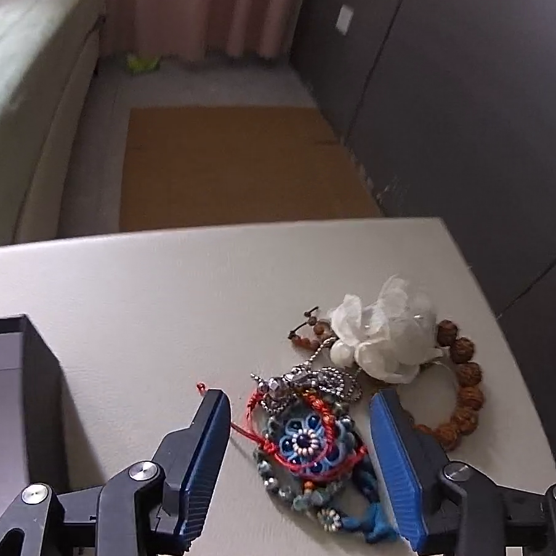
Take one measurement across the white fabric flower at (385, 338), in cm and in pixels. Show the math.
Physical size ≈ 5.0 cm
Edge pixels: (371, 303), (403, 384)
Size in the image = sqrt((403 - 371)^2 + (384 - 303)^2) = 87 px
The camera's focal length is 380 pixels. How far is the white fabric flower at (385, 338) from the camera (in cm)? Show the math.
Depth = focal length * physical size / size in the image = 380 * 5.0 / 87 = 21.8 cm
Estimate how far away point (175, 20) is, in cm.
106.1
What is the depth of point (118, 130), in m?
0.98
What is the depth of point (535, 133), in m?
0.51
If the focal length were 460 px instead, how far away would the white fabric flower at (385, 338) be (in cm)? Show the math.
Depth = focal length * physical size / size in the image = 460 * 5.0 / 87 = 26.4 cm
